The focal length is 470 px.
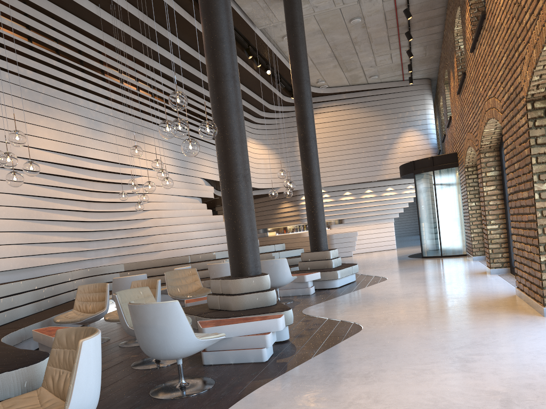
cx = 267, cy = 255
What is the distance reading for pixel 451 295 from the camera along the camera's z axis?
22.0 ft

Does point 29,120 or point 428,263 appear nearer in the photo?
point 29,120

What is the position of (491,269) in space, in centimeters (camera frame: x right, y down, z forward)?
(402, 25, 844)

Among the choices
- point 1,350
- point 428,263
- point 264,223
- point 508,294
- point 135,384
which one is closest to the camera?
point 1,350

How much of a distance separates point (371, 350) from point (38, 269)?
573 centimetres

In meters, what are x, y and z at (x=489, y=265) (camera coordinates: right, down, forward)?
(4.03, 0.19, 8.56)

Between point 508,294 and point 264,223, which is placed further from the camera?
point 264,223

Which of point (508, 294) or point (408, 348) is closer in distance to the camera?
point (408, 348)

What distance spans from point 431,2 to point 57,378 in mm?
11775

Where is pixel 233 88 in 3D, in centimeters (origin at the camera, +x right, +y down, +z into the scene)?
(-40, -193, 542)

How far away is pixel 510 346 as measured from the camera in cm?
395

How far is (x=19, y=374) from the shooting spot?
279cm

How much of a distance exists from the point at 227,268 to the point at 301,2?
5.69 meters

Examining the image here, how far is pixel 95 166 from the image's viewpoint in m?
8.54

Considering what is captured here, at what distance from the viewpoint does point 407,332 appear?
16.0 feet

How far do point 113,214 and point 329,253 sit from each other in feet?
14.6

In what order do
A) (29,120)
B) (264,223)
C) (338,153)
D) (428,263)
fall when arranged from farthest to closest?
(264,223) → (338,153) → (428,263) → (29,120)

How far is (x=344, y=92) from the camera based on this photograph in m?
17.0

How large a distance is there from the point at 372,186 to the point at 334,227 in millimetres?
2164

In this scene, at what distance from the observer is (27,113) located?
7.07 metres

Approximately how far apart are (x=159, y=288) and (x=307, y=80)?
582cm

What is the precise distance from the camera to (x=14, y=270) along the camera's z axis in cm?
691

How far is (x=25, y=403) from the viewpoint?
8.52 feet
